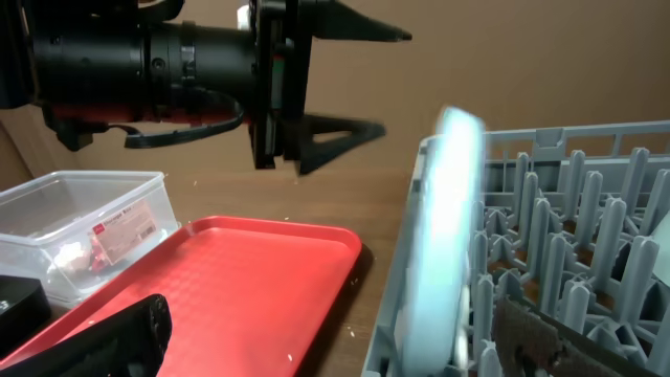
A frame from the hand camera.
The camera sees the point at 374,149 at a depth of 627mm.
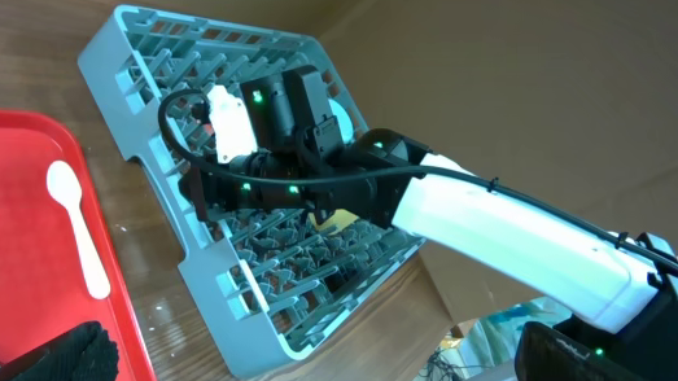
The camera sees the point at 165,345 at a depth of 461mm.
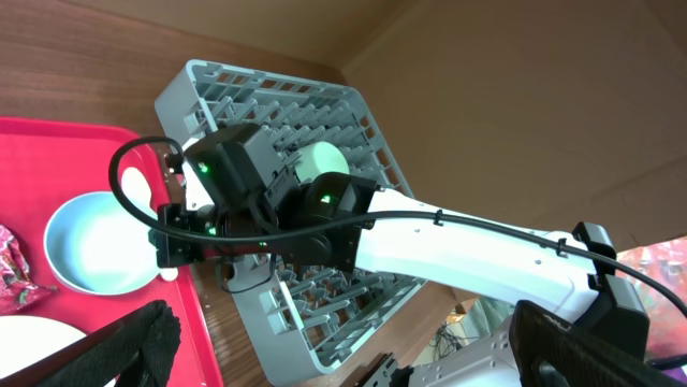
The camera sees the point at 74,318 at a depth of 362mm.
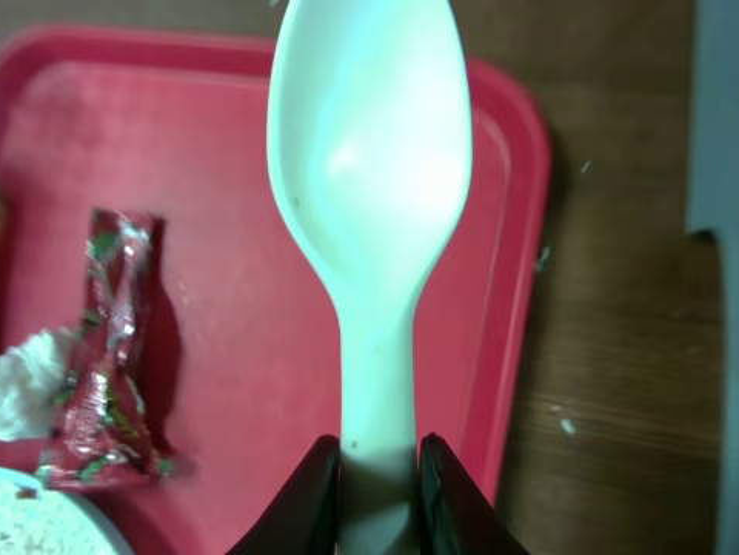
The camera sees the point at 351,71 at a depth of 101mm.
